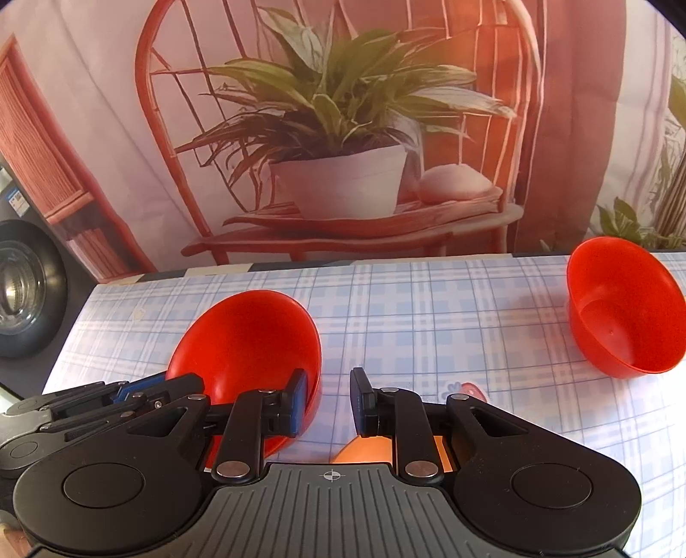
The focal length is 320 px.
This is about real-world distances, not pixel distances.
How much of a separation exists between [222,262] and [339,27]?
0.371 meters

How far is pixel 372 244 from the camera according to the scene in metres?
0.403

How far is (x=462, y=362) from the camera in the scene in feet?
0.709

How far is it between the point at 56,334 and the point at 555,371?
140.9cm

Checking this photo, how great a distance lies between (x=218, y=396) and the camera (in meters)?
0.198

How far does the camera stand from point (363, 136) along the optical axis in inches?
11.65

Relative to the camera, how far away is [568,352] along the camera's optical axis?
0.192 m

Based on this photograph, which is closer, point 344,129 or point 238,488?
point 238,488

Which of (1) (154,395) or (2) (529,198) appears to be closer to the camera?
(1) (154,395)

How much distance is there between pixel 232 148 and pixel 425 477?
355 millimetres

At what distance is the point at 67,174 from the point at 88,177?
44mm

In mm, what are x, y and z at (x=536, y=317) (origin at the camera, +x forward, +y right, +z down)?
(219, 168, 15)

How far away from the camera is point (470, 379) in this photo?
206 mm

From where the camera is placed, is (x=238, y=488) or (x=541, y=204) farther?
(x=541, y=204)

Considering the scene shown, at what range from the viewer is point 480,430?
0.218ft

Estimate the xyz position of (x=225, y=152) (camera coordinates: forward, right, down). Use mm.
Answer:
(323, -115, -165)

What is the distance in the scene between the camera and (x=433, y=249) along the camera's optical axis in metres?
0.405
